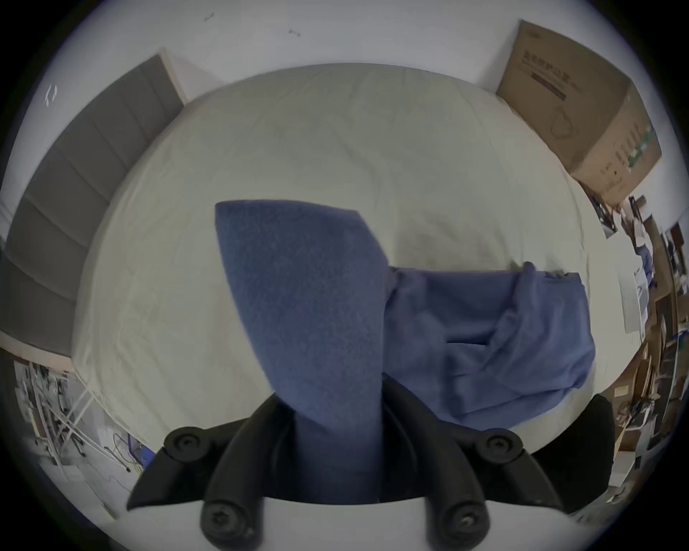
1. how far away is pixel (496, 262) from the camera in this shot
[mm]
208 millimetres
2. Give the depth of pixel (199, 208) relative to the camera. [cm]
28.0 centimetres
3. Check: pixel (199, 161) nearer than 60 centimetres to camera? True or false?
True
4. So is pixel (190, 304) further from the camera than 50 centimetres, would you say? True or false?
False
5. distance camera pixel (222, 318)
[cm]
21.1 centimetres
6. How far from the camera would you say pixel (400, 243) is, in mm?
225 millimetres
